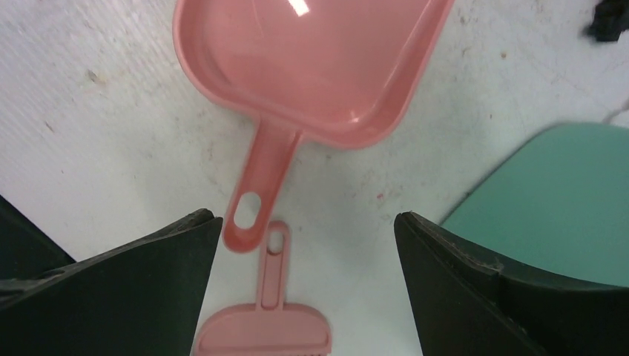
Question: Sideways, where's the pink plastic dustpan at (267, 328) compared to the fingertips?
Answer: Left by 0.035 m.

Question: In this picture, how far from the camera is the pink plastic dustpan at (267, 328)?
Answer: 0.275 m.

